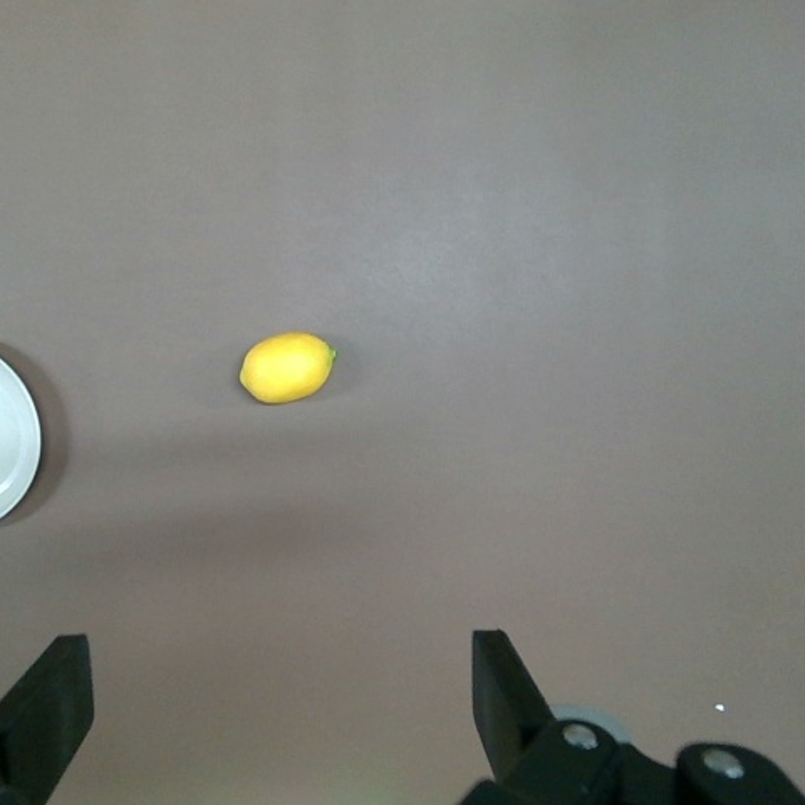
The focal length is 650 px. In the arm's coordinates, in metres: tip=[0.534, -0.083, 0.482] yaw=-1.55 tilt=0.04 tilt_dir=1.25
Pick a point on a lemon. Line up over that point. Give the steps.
Lemon: at (285, 368)
Where the gripper would land: (330, 415)
Error right in the image ≈ -0.039 m
Error up in the image ≈ 0.050 m
Image right, in the arm's axes = (cos(yaw), sin(yaw)) = (cos(-1.55), sin(-1.55)) = (0.021, -1.000)
Image up, in the arm's axes = (-sin(yaw), cos(yaw)) = (1.000, 0.021)
Move = error right × image right + error up × image up = -0.039 × (0.021, -1.000) + 0.050 × (1.000, 0.021) = (0.049, 0.040) m
New position = tip + move = (0.534, -0.083) + (0.049, 0.040) = (0.583, -0.043) m
Length of the move = √(0.049² + 0.040²) = 0.063 m
Already lined up (within 0.02 m)? 0.063 ≥ 0.02, so no
